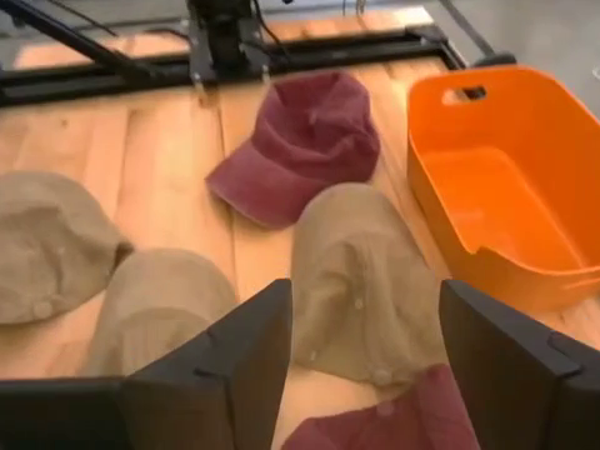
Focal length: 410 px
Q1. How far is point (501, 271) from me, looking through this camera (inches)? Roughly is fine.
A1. Point (501, 271) sits about 13 inches away.

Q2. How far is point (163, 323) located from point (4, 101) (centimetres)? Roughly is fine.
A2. About 53 centimetres, straight-line.

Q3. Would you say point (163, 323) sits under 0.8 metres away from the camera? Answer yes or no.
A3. Yes.

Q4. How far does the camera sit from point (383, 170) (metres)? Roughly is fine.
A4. Close to 0.54 metres.

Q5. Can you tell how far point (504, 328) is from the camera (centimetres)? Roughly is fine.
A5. 7 centimetres from the camera.

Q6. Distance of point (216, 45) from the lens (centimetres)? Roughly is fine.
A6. The depth is 65 centimetres.

